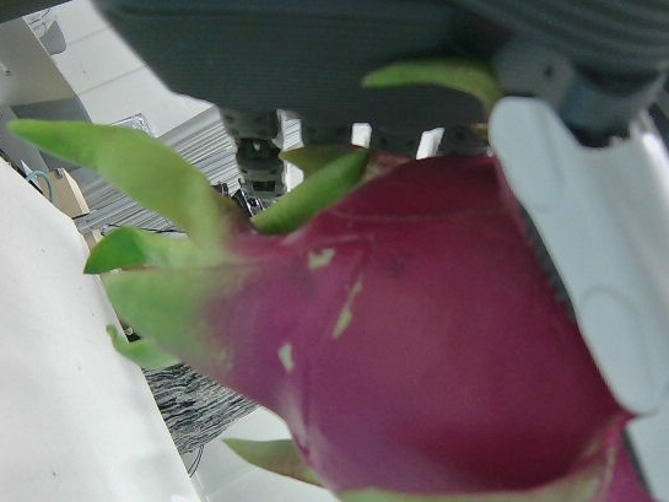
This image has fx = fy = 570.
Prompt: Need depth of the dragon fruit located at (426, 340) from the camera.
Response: ~93 mm

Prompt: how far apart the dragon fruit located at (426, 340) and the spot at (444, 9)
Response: ~50 mm

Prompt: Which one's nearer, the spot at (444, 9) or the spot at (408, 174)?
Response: the spot at (444, 9)

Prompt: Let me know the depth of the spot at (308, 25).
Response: ~80 mm

